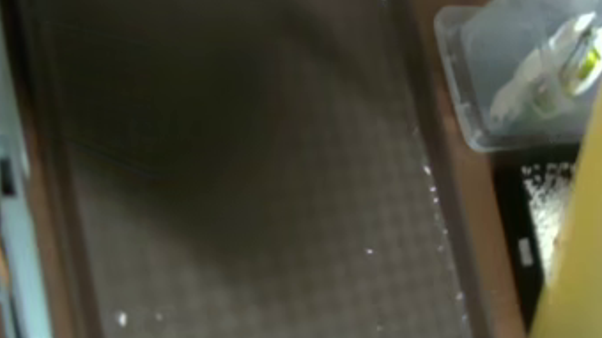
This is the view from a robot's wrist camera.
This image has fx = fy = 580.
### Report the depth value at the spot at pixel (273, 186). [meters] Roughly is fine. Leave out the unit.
0.42

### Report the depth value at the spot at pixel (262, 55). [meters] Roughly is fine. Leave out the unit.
0.45

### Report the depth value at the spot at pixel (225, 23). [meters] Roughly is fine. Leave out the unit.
0.44

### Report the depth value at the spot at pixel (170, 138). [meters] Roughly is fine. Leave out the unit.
0.40

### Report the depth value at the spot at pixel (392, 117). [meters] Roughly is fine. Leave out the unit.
0.48

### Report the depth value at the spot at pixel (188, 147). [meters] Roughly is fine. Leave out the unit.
0.40

